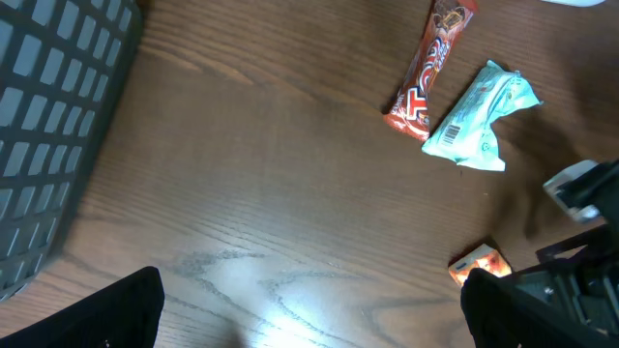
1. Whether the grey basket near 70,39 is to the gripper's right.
No.
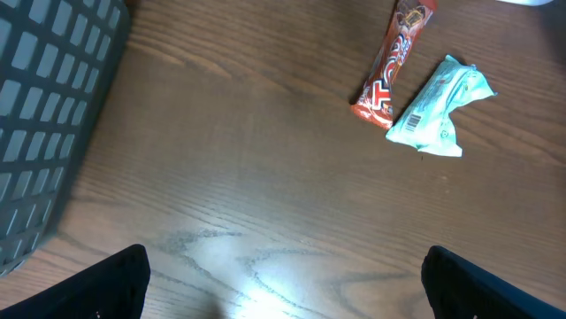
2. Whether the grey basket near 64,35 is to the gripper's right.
No.
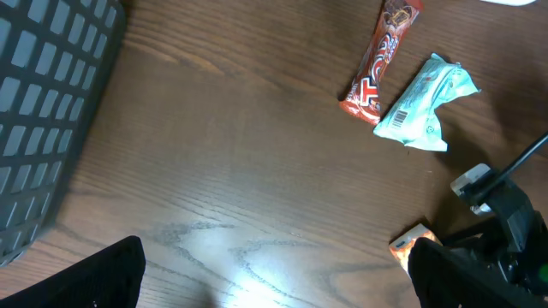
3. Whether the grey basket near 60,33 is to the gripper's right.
No.
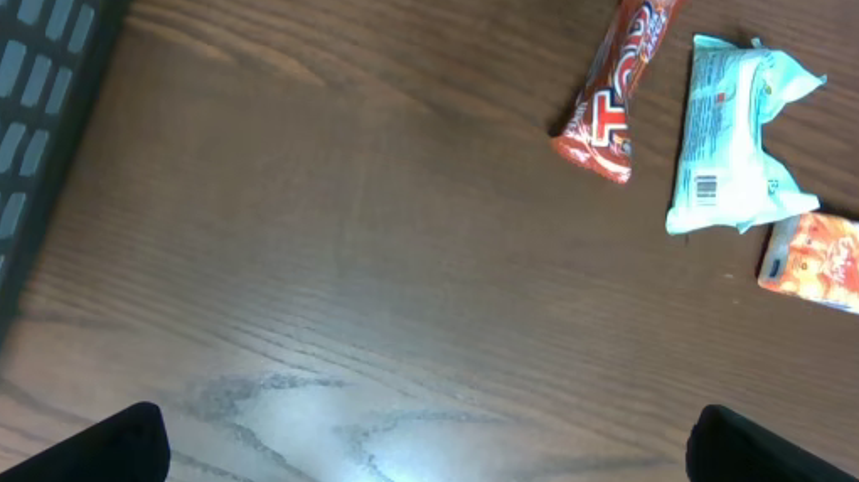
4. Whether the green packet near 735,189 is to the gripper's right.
Yes.
